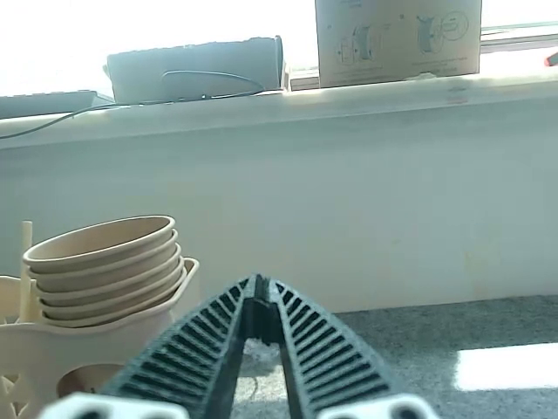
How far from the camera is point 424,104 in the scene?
425 mm

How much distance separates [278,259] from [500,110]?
31.2cm

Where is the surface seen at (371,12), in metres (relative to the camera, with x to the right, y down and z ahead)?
(0.097, -0.230, 0.460)

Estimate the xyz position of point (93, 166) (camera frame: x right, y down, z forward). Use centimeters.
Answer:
(-23.3, -5.2, 47.1)

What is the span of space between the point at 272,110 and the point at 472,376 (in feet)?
1.066

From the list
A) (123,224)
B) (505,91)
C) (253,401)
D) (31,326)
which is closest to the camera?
(31,326)

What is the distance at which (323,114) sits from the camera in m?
0.425

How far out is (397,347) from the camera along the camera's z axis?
417mm

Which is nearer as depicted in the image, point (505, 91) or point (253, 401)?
point (253, 401)

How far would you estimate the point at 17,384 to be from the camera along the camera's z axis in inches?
7.62

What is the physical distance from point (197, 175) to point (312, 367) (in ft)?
1.337

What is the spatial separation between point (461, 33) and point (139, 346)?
46.6 centimetres

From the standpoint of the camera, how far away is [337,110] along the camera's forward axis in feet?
1.388

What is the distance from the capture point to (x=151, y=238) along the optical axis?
0.641 ft

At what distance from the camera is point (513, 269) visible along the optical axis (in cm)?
49.3

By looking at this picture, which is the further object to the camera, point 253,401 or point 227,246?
point 227,246

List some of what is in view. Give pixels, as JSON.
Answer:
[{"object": "window", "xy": [132, 22]}]

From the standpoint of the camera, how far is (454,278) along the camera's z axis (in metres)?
0.496
